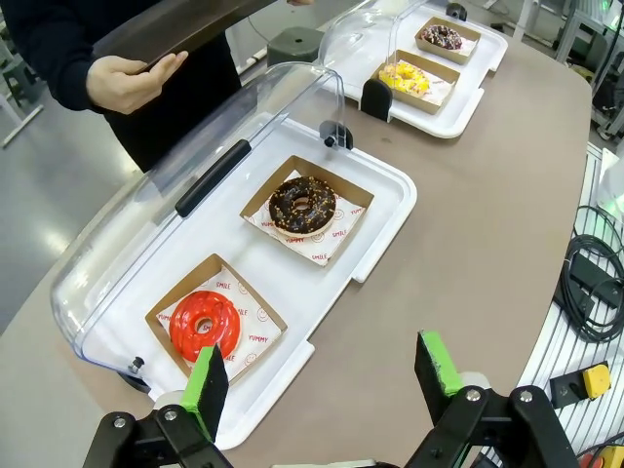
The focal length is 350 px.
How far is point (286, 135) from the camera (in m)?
0.573
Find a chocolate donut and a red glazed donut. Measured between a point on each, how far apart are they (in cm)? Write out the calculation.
Chocolate donut: pixel (302, 205), depth: about 48.9 cm
Red glazed donut: pixel (200, 306), depth: about 41.9 cm
Gap in the image plane: about 18.2 cm
Depth gap = 48.9 - 41.9 = 7.0 cm
Distance = sqrt(gap in the image plane^2 + depth gap^2) = sqrt(18.2^2 + 7.0^2) = 19.5 cm
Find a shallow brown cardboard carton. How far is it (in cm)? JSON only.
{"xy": [211, 265], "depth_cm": 45.6}
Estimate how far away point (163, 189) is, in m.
0.329
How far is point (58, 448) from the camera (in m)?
0.376
